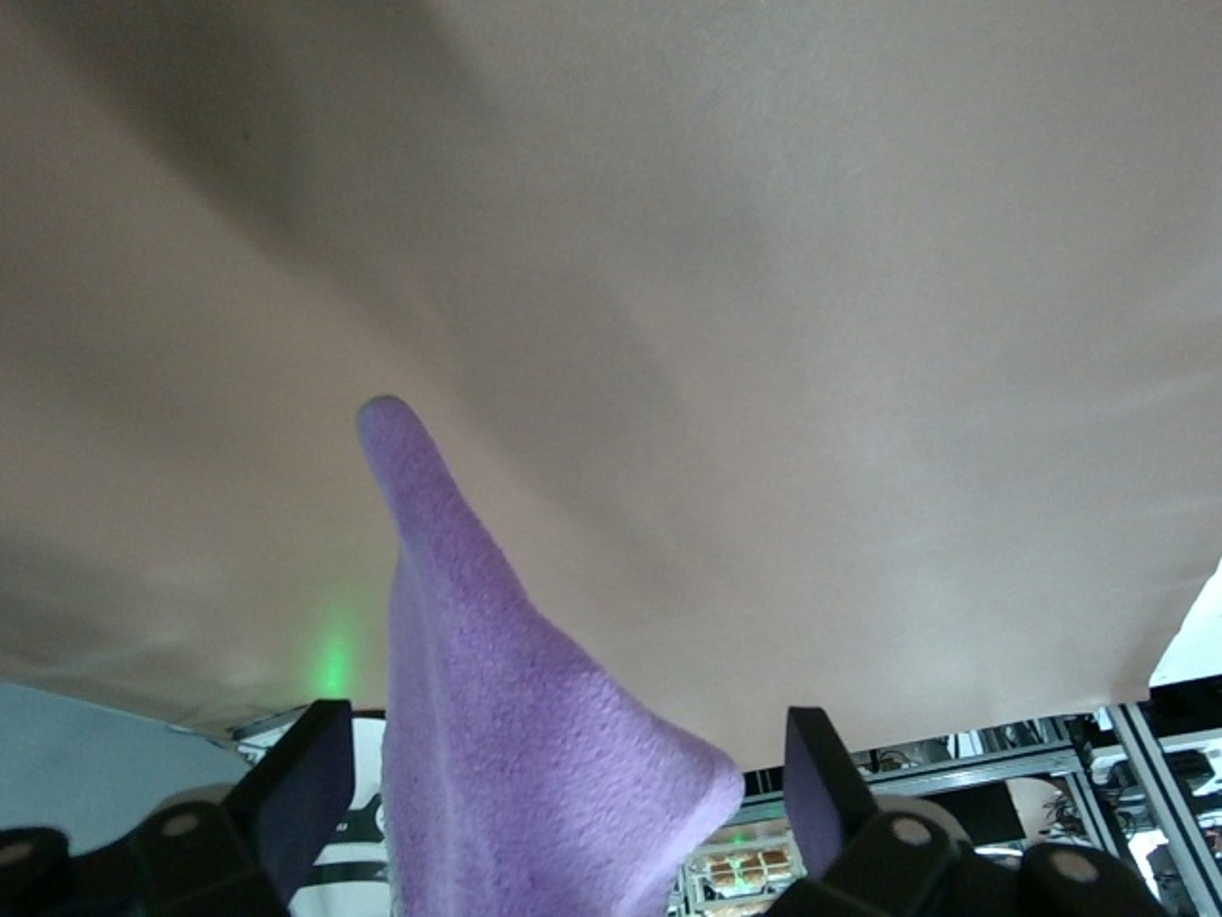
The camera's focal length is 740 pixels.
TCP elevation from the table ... 0.253 metres
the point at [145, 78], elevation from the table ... 0.000 metres
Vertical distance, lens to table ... 0.297 metres
